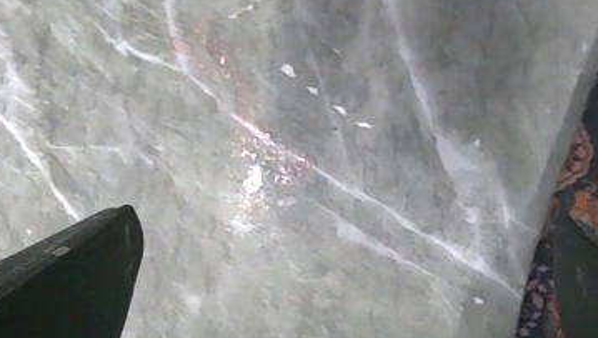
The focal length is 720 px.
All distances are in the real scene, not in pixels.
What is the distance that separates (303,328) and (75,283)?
0.139m

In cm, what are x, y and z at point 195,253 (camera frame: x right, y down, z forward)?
(-3.5, 3.0, 25.8)

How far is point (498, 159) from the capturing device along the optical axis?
214 mm

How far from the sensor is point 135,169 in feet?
0.839

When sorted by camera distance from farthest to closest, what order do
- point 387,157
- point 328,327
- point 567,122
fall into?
point 328,327
point 387,157
point 567,122

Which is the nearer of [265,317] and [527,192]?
[527,192]

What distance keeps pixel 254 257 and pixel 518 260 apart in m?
0.089

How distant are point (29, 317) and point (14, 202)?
18.1 cm

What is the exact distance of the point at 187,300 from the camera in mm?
264

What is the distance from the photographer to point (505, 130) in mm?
211

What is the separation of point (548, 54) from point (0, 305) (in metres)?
0.159

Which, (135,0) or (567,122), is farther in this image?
(135,0)

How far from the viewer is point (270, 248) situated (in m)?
0.248

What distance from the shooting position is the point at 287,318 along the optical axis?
25.3 cm

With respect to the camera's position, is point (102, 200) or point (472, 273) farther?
point (102, 200)

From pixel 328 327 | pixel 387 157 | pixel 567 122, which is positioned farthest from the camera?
pixel 328 327

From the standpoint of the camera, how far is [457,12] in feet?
0.678

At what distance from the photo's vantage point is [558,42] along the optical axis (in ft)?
0.654

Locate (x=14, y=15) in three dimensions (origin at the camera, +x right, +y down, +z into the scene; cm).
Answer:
(-9.6, -5.3, 25.5)

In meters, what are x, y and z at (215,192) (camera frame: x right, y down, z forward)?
(-0.027, 0.008, 0.249)

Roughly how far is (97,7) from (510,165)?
14.4 centimetres

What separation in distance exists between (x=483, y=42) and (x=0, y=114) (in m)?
0.172

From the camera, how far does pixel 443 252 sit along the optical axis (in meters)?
0.228
